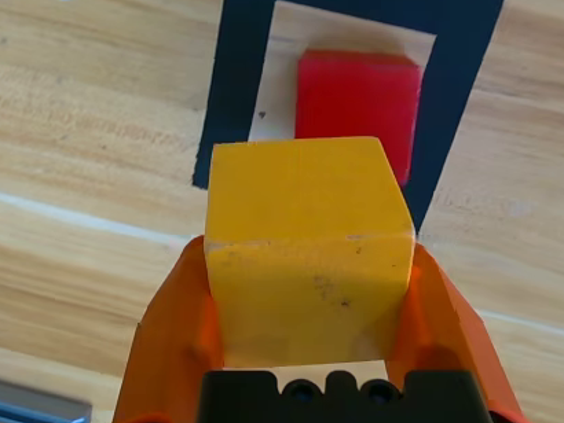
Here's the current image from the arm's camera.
the yellow cube seen at (307,243) width (real) ... 4.4 cm.
front-most of the black tape square seen at (248,48), the red cube seen at (358,107) ... The red cube.
depth at the yellow cube seen at (307,243) ... 11.2 cm.
